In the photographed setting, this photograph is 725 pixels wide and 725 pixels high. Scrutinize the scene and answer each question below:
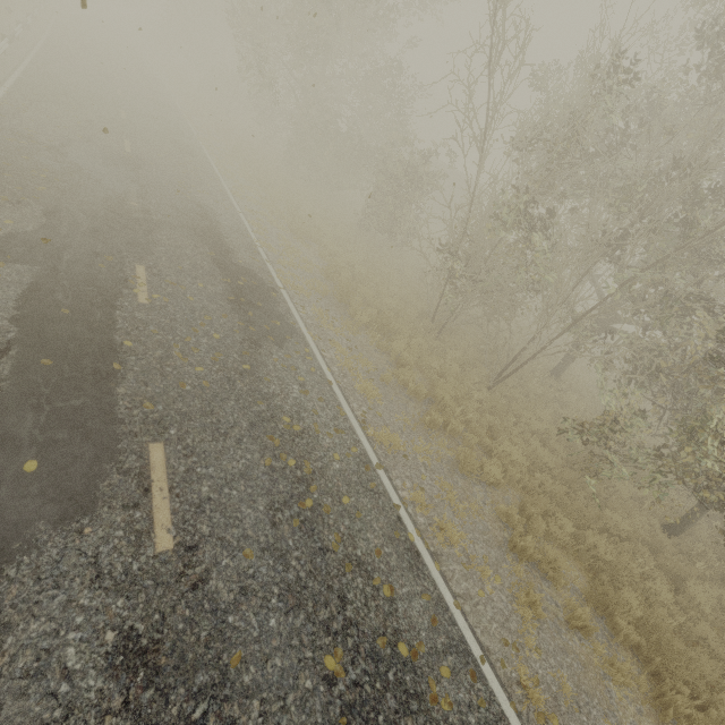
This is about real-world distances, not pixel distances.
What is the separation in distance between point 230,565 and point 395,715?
239 centimetres

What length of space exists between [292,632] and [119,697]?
1.60 metres

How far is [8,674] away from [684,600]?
1147 centimetres

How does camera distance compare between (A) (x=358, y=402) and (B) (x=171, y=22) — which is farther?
(B) (x=171, y=22)

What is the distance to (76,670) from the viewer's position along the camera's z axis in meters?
3.09

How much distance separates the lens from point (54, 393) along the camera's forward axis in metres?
4.91

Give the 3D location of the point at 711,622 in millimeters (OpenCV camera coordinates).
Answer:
(7667, 5704, 7953)

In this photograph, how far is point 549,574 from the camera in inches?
264

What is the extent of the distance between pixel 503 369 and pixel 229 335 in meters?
9.14

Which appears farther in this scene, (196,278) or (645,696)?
(196,278)

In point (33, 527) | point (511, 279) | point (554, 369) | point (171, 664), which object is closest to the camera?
point (171, 664)

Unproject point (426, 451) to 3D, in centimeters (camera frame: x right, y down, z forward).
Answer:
(141, 196, 800)

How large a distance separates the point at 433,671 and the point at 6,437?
580cm

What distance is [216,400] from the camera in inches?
240

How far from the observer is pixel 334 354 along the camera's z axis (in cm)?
948

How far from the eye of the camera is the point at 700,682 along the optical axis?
6215mm

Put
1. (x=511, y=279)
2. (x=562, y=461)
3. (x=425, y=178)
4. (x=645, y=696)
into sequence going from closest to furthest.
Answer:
(x=645, y=696) < (x=562, y=461) < (x=511, y=279) < (x=425, y=178)

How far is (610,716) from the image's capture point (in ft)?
17.2

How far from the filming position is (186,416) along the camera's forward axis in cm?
557

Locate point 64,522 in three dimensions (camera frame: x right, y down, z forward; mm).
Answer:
(-3170, 1702, 3850)

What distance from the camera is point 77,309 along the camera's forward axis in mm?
6258

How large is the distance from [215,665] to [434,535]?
12.8 feet

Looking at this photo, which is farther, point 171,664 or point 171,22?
point 171,22
